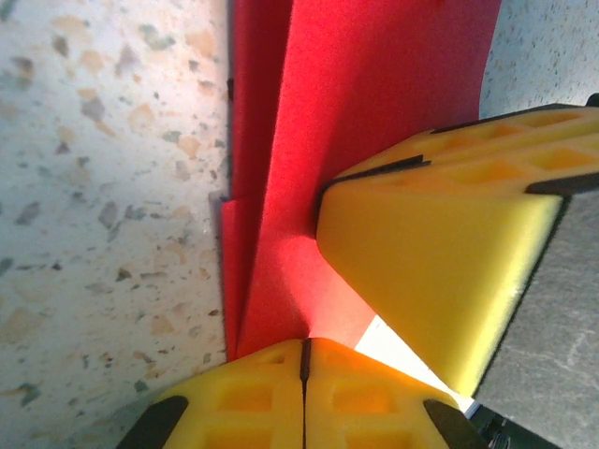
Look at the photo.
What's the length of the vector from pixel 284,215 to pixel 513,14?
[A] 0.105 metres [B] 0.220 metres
[A] 0.105 metres
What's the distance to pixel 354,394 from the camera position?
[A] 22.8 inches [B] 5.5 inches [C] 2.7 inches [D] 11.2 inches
[C] 2.7 inches
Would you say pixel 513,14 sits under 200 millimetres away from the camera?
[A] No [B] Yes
[B] Yes
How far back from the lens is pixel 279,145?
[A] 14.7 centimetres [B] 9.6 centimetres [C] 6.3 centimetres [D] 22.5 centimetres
[C] 6.3 centimetres
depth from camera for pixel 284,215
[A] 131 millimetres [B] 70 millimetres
[B] 70 millimetres
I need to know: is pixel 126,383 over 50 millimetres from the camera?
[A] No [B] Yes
[B] Yes
